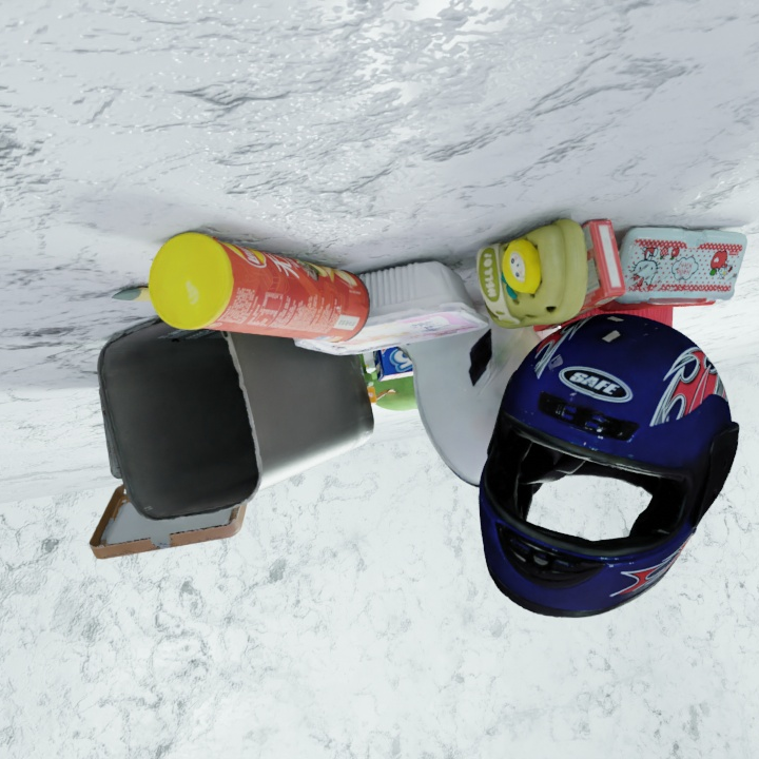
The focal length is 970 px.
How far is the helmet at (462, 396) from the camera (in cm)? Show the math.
Edges: (472, 331), (472, 485)
Actual span parallel to the image plane ≈ 18.8 cm
Span in the image = 485 - 331 = 154 px
Distance from the camera = focal length · actual span / span in the image = 970 · 18.8 / 154 = 118.4 cm
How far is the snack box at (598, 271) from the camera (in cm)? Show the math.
Edges: (604, 219), (551, 329)
Actual span parallel to the image plane ≈ 12.4 cm
Span in the image = √((604 - 551)² + (329 - 219)²) = 122 px
Distance from the camera = focal length · actual span / span in the image = 970 · 12.4 / 122 = 98.6 cm
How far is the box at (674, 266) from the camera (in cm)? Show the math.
Edges: (619, 255), (744, 258)
Actual span parallel to the image plane ≈ 13.6 cm
Span in the image = √((744 - 619)² + (258 - 255)²) = 125 px
Distance from the camera = focal length · actual span / span in the image = 970 · 13.6 / 125 = 105.5 cm
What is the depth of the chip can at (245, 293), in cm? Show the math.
Edges: (150, 269), (364, 325)
Actual span parallel to the image plane ≈ 18.3 cm
Span in the image = √((364 - 150)² + (325 - 269)²) = 221 px
Distance from the camera = focal length · actual span / span in the image = 970 · 18.3 / 221 = 80.3 cm
